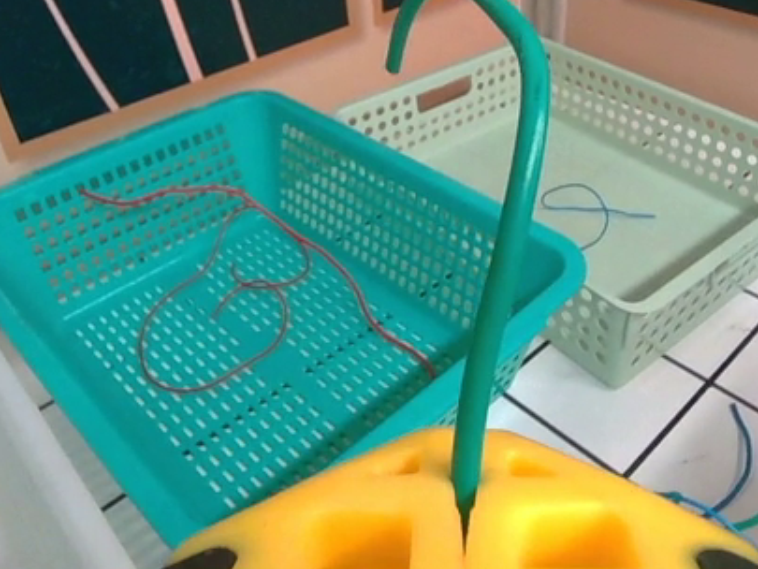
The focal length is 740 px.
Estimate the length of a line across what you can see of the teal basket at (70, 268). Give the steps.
True size ~ 26.4 cm
Opposite edges: (45, 385), (472, 191)
Size in the image = sqrt((472 - 45)**2 + (385 - 191)**2) = 469 px
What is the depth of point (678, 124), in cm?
65.7
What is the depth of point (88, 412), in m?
0.341
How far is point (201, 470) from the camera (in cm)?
43.6
